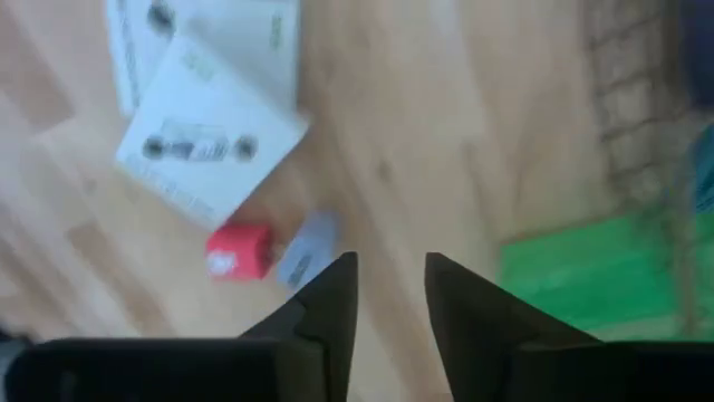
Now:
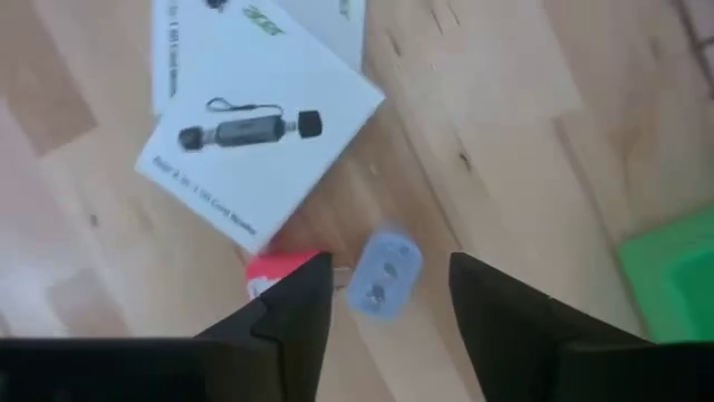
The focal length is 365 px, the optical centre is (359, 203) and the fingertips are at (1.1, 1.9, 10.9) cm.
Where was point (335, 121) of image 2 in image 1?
[266, 146]
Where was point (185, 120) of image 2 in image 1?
[147, 134]
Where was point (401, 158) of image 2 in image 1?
[331, 165]
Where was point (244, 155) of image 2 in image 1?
[197, 164]
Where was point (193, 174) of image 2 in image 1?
[159, 173]
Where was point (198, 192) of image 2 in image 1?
[164, 186]
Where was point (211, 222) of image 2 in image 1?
[178, 206]
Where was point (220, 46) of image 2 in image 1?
[167, 80]
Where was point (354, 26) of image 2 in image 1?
[283, 61]
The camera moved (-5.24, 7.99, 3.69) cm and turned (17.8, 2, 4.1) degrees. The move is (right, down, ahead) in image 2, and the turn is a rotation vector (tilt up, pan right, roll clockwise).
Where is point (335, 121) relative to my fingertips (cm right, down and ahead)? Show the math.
Match in image 1: (266, 146)
Lens distortion: small
Without the rotation = (266, 146) rotated by (-17.8, -2, -4.1) degrees = (252, 268)
Shift in y = 268 - 121 = 147 px
Pixels from centre = 268 - 203 = 65 px
Depth = (focal length * move down - pixels from centre * move ahead) / shift = (365 * 7.99 - 65 * 3.69) / 147 = (2916.35 - 239.85) / 147 = 2676.5 / 147 = 18.2 cm
Right of the camera = (x - centre x) * depth / focal length = (335 - 359) * 18.2 / 365 = -1.2 cm
Down from the camera = (y - centre y) * depth / focal length = (121 - 203) * 18.2 / 365 = -4.1 cm
From the fingertips = (right, down, depth) - fingertips = (-1.2, -4.1, 18.2) - (1.1, 1.9, 10.9) = (-2.3, -6.0, 7.3) cm
Between the fingers? no
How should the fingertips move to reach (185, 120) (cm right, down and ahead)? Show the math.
Match in image 1: (147, 134)
Lens distortion: small
Without the rotation = (147, 134) rotated by (-17.8, -2, -4.1) degrees = (130, 264)
Shift in y = 264 - 120 = 144 px
Pixels from centre = 264 - 203 = 61 px
Depth = (focal length * move down - pixels from centre * move ahead) / shift = (365 * 7.99 - 61 * 3.69) / 144 = (2916.35 - 225.09) / 144 = 2691.26 / 144 = 18.7 cm
Right of the camera = (x - centre x) * depth / focal length = (185 - 359) * 18.7 / 365 = -8.9 cm
Down from the camera = (y - centre y) * depth / focal length = (120 - 203) * 18.7 / 365 = -4.3 cm
From the fingertips = (right, down, depth) - fingertips = (-8.9, -4.3, 18.7) - (1.1, 1.9, 10.9) = (-10.0, -6.2, 7.8) cm
Between the fingers? no
